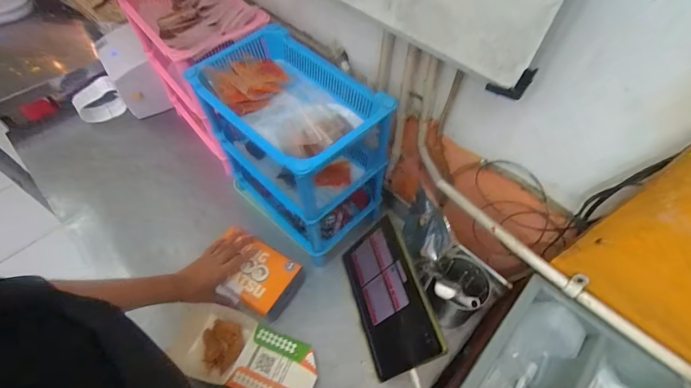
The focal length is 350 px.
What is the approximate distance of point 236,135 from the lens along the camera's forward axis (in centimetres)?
68.4

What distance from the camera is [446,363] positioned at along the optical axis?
2.129 ft

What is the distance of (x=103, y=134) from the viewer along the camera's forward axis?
0.97 metres

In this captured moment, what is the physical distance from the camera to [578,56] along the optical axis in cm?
41.2

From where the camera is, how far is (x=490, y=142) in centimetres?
56.9

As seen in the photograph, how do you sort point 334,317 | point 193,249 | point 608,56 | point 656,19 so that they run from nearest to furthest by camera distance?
point 656,19 < point 608,56 < point 334,317 < point 193,249

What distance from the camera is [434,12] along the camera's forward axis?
0.48 metres

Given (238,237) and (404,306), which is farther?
(238,237)

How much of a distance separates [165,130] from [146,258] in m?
0.35

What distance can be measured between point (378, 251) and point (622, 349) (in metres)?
0.43

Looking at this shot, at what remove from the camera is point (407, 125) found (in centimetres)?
68.7

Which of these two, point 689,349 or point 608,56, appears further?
point 689,349

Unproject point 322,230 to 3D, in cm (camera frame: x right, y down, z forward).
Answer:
(-5.1, 7.9, 76.3)

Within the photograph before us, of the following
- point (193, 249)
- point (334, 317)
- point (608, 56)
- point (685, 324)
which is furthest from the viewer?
point (193, 249)

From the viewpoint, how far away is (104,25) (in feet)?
3.21

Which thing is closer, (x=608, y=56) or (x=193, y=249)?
(x=608, y=56)

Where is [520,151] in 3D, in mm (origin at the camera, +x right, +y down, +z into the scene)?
(273, -66, 542)

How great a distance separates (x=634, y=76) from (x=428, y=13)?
0.26m

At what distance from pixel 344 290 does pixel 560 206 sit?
1.369ft

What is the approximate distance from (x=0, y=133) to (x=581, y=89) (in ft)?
4.20

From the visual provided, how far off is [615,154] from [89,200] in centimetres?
105.0

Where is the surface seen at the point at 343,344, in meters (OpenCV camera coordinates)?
(-0.004, 0.285, 0.658)

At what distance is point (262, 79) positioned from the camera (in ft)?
1.96
